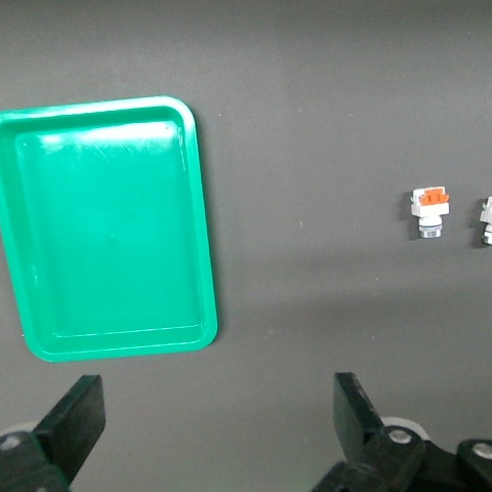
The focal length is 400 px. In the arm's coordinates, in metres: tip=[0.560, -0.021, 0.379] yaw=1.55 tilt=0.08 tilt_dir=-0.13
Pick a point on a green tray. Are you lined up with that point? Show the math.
Green tray: pixel (103, 226)
Spot straight below the gripper: (240, 248)
Offset right in the image ≈ -0.184 m
Offset up in the image ≈ 0.034 m
Image right, in the arm's axes = (cos(yaw), sin(yaw)) = (cos(1.55), sin(1.55)) = (0.021, 1.000)
Image up, in the arm's axes = (-sin(yaw), cos(yaw)) = (-1.000, 0.021)
Move = offset right × image right + offset up × image up = -0.184 × (0.021, 1.000) + 0.034 × (-1.000, 0.021) = (-0.038, -0.183) m
Goal = tip + move = (0.560, -0.021) + (-0.038, -0.183) = (0.522, -0.204) m
Length of the move = √((-0.038)² + (-0.183)²) = 0.187 m
Lined up (within 0.02 m)? 0.187 ≥ 0.02, so no
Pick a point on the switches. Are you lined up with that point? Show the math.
Switches: pixel (429, 210)
Spot straight below the gripper: (240, 248)
Offset right in the image ≈ 0.242 m
Offset up in the image ≈ 0.050 m
Image right, in the arm's axes = (cos(yaw), sin(yaw)) = (cos(1.55), sin(1.55)) = (0.021, 1.000)
Image up, in the arm's axes = (-sin(yaw), cos(yaw)) = (-1.000, 0.021)
Move = offset right × image right + offset up × image up = 0.242 × (0.021, 1.000) + 0.050 × (-1.000, 0.021) = (-0.045, 0.243) m
Goal = tip + move = (0.560, -0.021) + (-0.045, 0.243) = (0.515, 0.222) m
Length of the move = √((-0.045)² + 0.243²) = 0.247 m
Lined up (within 0.02 m)? 0.247 ≥ 0.02, so no
